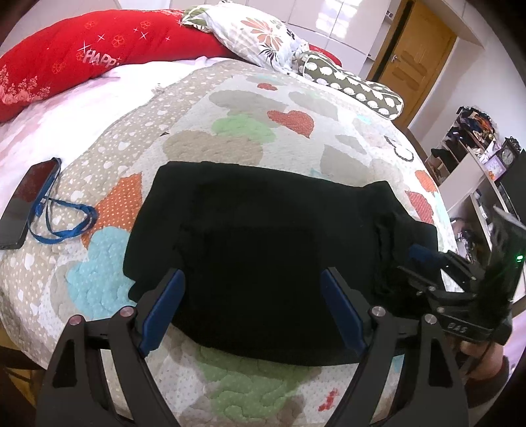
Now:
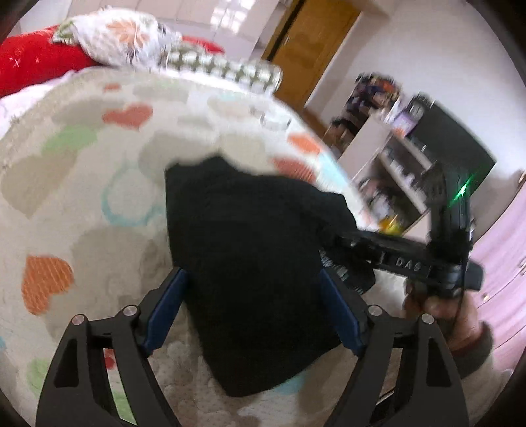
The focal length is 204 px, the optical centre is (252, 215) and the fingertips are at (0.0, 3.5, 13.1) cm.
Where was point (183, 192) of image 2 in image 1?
[362, 208]
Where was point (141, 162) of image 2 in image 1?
[324, 171]
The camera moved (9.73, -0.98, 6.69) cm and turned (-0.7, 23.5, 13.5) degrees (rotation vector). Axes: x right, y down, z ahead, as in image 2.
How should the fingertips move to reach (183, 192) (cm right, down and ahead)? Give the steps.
Same point in image 1: (362, 208)
Lens distortion: too large to triangulate
Depth by eye ≈ 17.8 cm
Right of the camera ≈ -6.4 cm
Down from the camera ≈ -2.1 cm
From the fingertips = (right, down, depth) − fingertips = (-6.4, -2.1, 17.8) − (0.0, 3.5, 13.1) = (-6.4, -5.6, 4.7) cm
Is that point where the fingertips would close? no
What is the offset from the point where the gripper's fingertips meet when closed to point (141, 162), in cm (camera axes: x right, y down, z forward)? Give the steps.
Same point in image 1: (324, 171)
Lens distortion: too large to triangulate
Depth by eye ≈ 20.4 cm
Right of the camera ≈ -12.8 cm
Down from the camera ≈ -6.1 cm
From the fingertips = (right, down, depth) − fingertips = (-12.8, -6.1, 20.4) − (0.0, 3.5, 13.1) = (-12.8, -9.6, 7.3) cm
Is that point where the fingertips would close? no
